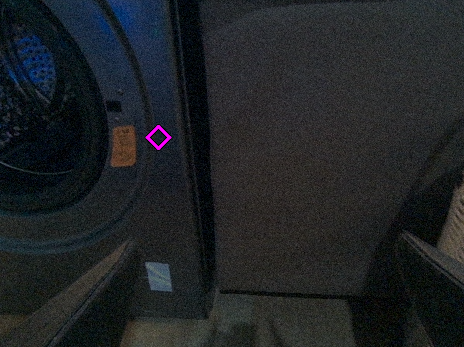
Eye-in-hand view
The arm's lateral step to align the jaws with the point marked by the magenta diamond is 9.5 cm left.
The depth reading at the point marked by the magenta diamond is 34.4 cm.
